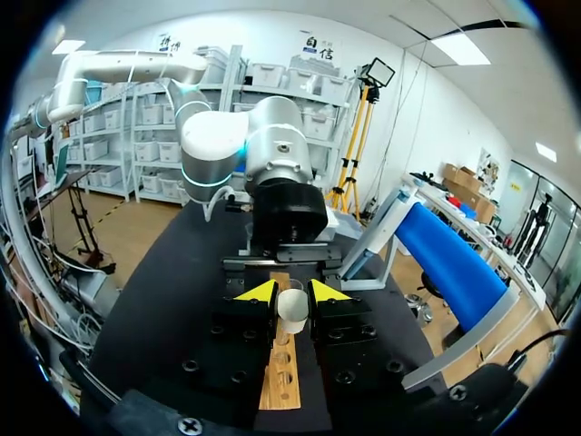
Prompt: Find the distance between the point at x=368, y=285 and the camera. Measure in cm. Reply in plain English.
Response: Relative to the camera, the point at x=368, y=285 sits at a depth of 43.9 cm.

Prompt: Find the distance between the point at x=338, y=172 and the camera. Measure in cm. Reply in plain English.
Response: Relative to the camera, the point at x=338, y=172 sits at a depth of 187.8 cm.

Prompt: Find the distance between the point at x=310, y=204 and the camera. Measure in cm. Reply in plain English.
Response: Relative to the camera, the point at x=310, y=204 sits at a depth of 15.8 cm.

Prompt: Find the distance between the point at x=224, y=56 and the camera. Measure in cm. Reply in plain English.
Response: Relative to the camera, the point at x=224, y=56 sits at a depth of 139.8 cm.

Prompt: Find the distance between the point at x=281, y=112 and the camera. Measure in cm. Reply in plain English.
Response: Relative to the camera, the point at x=281, y=112 sits at a depth of 28.1 cm.

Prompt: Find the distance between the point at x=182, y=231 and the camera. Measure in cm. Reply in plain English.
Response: Relative to the camera, the point at x=182, y=231 sits at a depth of 51.0 cm.

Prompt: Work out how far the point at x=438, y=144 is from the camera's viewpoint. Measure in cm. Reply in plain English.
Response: Seen from the camera, the point at x=438, y=144 lies at a depth of 229.5 cm.

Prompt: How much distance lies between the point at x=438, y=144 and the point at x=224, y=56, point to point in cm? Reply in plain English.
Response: The distance from the point at x=438, y=144 to the point at x=224, y=56 is 320.1 cm.

